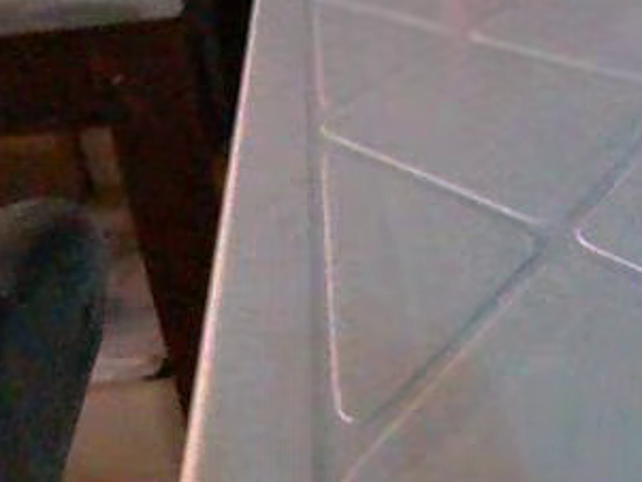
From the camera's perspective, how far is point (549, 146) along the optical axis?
28.1 cm

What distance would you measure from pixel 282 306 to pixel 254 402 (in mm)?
35

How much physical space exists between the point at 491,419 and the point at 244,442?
0.052 m

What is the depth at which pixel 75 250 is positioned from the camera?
92 millimetres

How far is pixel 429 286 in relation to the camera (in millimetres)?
223

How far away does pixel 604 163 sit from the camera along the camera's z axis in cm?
27.0

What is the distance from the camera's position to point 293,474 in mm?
175

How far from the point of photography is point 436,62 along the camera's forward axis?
0.351 m

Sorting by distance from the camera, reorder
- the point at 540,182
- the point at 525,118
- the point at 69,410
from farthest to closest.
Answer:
the point at 525,118 > the point at 540,182 > the point at 69,410

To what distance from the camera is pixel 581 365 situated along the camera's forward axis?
0.194 metres

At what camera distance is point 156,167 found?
22.45 inches

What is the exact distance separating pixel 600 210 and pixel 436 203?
0.047 m

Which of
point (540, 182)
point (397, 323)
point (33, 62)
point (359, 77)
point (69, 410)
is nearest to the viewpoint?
point (69, 410)

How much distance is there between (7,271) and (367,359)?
0.131 metres

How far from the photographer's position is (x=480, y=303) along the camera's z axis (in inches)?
8.48

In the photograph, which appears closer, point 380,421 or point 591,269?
point 380,421

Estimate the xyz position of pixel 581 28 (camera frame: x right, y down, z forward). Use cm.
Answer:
(11.2, -9.2, 36.8)

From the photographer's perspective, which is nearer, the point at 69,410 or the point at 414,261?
the point at 69,410

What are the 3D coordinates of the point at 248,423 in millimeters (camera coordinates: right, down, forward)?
(-16, 39, 188)

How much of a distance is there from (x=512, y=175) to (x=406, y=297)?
0.227ft

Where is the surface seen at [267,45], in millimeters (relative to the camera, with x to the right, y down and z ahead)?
(-24, -89, 389)

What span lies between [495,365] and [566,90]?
0.511 feet

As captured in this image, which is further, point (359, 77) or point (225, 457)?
point (359, 77)
